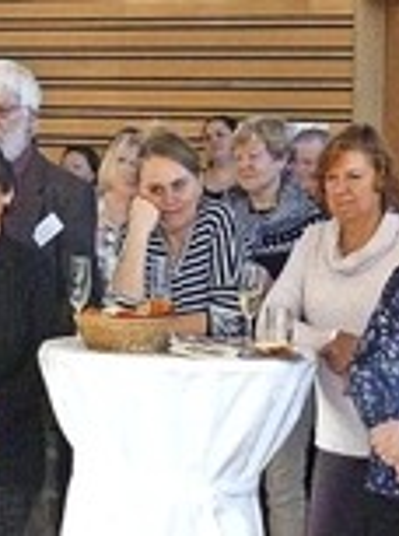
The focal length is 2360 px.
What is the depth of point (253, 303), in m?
5.516
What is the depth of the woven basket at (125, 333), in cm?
498.4
